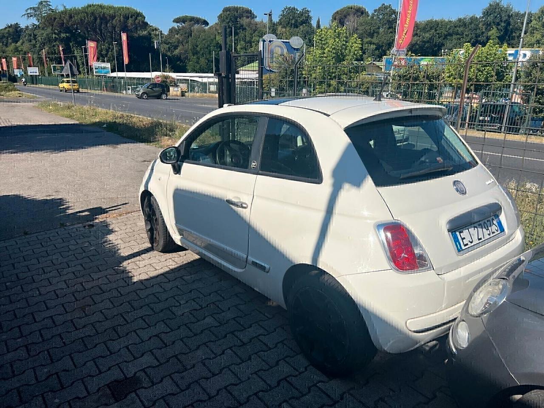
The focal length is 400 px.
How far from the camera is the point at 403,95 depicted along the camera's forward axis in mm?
6227

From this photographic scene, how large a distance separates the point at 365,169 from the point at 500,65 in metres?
4.85

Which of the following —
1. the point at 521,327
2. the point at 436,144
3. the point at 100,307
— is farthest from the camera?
the point at 100,307

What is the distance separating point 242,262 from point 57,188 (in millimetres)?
5804

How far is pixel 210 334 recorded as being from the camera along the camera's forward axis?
3.21 meters

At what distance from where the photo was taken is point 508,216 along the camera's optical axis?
2.89 m

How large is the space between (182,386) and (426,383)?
64.0 inches

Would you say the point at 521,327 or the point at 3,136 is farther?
the point at 3,136

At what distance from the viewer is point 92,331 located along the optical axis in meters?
3.25

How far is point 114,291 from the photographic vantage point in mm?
3867

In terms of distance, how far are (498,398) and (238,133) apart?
282cm

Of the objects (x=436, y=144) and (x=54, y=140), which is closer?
(x=436, y=144)

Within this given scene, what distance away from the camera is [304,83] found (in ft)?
24.2

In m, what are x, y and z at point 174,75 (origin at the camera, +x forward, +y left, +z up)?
(70.50, 17.10, 22.44)

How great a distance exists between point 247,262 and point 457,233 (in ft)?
5.11

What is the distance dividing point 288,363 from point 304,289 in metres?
0.61

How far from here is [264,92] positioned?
8141 mm

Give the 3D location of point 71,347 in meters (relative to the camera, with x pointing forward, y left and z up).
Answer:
(3.06, 1.52, -1.09)

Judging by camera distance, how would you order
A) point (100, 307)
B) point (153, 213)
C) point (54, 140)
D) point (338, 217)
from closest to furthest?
point (338, 217) → point (100, 307) → point (153, 213) → point (54, 140)

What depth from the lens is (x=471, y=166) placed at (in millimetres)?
3021

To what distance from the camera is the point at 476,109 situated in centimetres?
595

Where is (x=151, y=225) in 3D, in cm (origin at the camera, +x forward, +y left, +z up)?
(471, 140, -26)
